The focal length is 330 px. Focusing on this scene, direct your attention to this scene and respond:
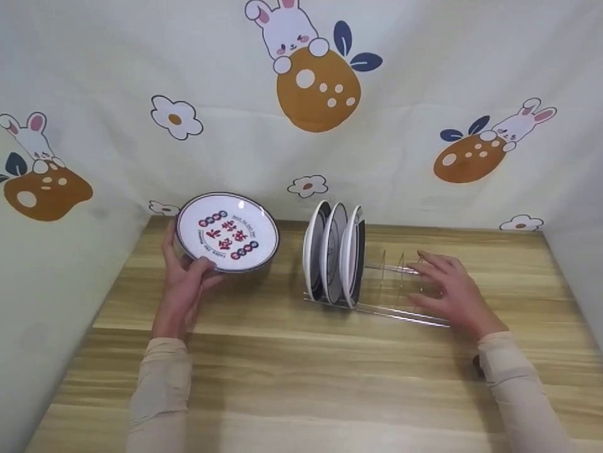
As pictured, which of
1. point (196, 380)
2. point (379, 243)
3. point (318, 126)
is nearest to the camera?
point (318, 126)

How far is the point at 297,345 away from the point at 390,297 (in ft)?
0.706

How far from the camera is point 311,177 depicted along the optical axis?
0.678 m

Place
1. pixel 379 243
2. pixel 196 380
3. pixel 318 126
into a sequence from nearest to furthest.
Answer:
pixel 318 126
pixel 196 380
pixel 379 243

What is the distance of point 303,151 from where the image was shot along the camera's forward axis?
0.607 metres

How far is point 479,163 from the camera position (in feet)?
2.017

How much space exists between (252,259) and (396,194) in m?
0.344

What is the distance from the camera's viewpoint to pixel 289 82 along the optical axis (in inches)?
19.44

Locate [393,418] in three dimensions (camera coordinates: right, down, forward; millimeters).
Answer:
(153, 318, 538)

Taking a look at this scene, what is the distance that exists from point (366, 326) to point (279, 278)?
215 millimetres

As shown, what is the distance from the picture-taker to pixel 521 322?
634 millimetres

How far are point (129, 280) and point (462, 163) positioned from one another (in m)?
0.749

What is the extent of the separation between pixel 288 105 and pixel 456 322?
0.458 meters

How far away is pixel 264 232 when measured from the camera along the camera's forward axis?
684mm

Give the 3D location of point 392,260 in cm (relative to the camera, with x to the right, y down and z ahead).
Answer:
(21.2, 7.8, 74.9)

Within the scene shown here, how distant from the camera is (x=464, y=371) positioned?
0.581 meters

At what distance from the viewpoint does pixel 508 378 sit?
1.568 feet

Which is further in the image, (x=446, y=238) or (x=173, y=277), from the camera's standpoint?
(x=446, y=238)

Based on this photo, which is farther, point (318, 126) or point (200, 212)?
point (200, 212)

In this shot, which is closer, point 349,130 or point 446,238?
point 349,130

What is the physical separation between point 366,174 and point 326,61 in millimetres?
270

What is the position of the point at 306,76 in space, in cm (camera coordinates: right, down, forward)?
(0.8, -21.8, 47.7)

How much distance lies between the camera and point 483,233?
790mm
